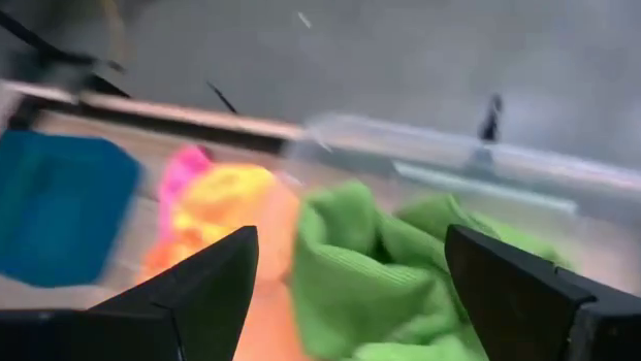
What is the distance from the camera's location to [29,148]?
0.551 metres

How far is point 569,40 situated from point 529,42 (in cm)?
13.7

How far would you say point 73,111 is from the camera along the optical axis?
0.548 meters

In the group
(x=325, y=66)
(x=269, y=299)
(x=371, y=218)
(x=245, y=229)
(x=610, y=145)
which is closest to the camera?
(x=245, y=229)

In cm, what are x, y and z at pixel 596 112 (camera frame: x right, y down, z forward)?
(95.9, -23.5, 114.3)

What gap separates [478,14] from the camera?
1425mm

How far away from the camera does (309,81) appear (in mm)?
1561

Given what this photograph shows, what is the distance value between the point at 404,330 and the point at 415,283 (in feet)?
0.101

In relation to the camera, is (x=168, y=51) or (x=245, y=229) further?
(x=168, y=51)

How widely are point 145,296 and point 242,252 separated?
29 millimetres

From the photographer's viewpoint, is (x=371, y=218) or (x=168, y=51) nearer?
(x=371, y=218)

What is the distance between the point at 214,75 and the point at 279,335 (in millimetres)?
1677

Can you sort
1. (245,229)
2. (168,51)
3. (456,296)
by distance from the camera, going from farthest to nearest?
(168,51) → (456,296) → (245,229)

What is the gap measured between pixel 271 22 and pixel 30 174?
4.913ft

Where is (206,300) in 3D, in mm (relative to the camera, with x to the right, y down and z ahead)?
(-24, 25, 69)

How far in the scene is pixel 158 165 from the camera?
474mm

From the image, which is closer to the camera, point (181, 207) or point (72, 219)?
point (181, 207)

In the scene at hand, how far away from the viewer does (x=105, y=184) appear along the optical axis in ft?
1.375

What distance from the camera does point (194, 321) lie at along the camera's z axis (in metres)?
0.065

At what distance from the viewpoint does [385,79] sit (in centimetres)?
144.3

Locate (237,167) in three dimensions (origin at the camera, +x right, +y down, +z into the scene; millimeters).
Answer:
(-92, -14, 378)

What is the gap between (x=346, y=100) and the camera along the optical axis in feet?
4.805

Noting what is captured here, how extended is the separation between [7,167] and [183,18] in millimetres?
1812
